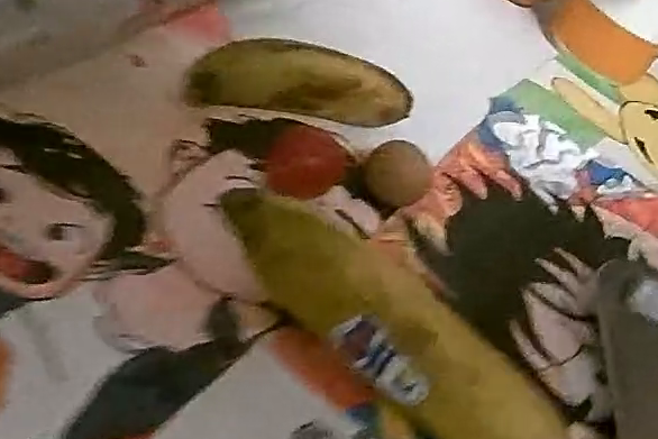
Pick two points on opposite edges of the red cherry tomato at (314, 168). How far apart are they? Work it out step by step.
Actual size ≈ 3.0 cm
Edges: (272, 147), (341, 182)
Size in pixels = sqrt((341 - 272)^2 + (182 - 147)^2) = 77 px
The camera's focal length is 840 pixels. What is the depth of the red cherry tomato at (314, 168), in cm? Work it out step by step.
Distance = focal length * actual size / size in pixels = 840 * 3.0 / 77 = 32.7 cm
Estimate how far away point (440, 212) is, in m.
0.35
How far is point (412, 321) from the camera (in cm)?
25.0
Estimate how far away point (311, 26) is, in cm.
42.5
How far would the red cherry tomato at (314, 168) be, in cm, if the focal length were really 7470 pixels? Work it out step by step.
Distance = focal length * actual size / size in pixels = 7470 * 3.0 / 77 = 291.0 cm
